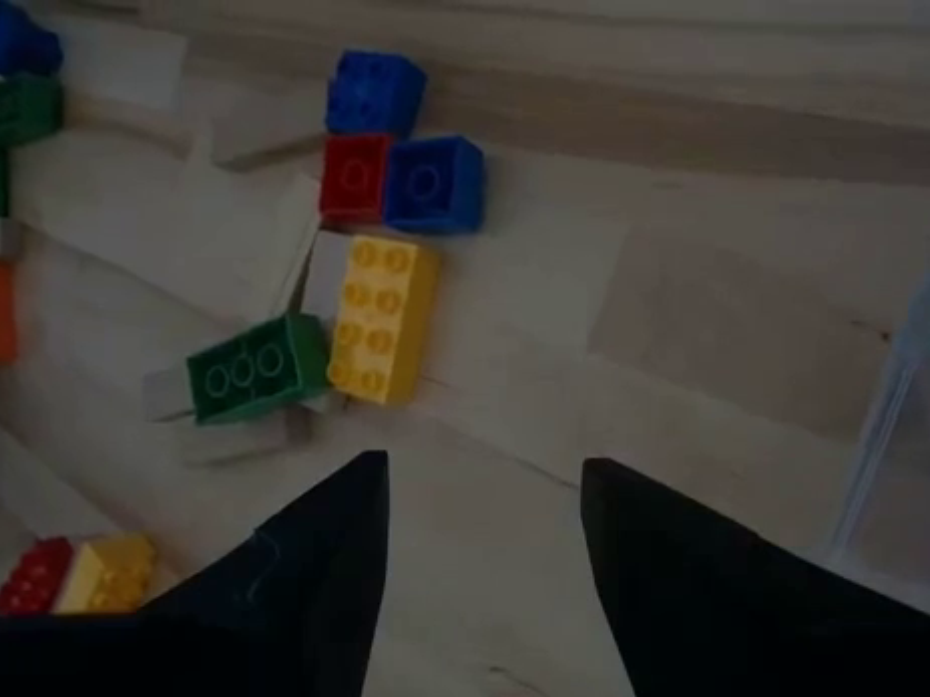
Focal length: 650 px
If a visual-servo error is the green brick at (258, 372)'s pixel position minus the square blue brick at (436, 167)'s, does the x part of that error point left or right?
Left.
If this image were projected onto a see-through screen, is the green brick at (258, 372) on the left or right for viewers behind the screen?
Right.
